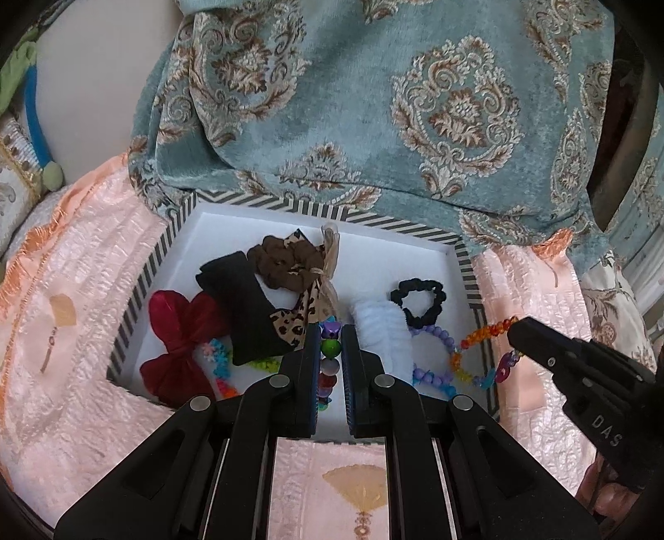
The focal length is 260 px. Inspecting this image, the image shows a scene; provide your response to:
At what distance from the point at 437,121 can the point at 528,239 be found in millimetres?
250

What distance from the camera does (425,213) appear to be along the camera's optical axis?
33.7cm

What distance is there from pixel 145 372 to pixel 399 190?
34.8cm

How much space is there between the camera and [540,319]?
0.275m

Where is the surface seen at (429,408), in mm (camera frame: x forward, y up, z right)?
(69, -44, 32)

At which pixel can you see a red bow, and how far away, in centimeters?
(179, 341), 17.0 centimeters

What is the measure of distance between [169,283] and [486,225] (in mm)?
425

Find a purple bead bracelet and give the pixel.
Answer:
[436,332]

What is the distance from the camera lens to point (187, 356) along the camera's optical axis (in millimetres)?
171

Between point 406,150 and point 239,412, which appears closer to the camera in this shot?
point 239,412

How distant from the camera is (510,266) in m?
0.314

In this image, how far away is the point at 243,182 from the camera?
30.9 cm

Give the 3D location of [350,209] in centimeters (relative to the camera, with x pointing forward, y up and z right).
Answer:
(27.5, 6.9, 2.4)

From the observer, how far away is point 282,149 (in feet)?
1.023

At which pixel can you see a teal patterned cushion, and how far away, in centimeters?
(374, 104), 27.3 centimeters

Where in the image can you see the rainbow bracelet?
[477, 339]

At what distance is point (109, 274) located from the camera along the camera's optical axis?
0.217 m

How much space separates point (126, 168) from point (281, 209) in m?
0.286

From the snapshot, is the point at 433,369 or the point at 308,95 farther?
the point at 308,95

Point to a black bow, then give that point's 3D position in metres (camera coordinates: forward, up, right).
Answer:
(245, 299), at (0.196, -0.022, -0.066)

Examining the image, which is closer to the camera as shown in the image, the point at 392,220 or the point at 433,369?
the point at 433,369

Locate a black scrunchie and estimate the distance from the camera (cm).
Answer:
(419, 299), 26.1 cm

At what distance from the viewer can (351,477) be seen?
0.497 feet
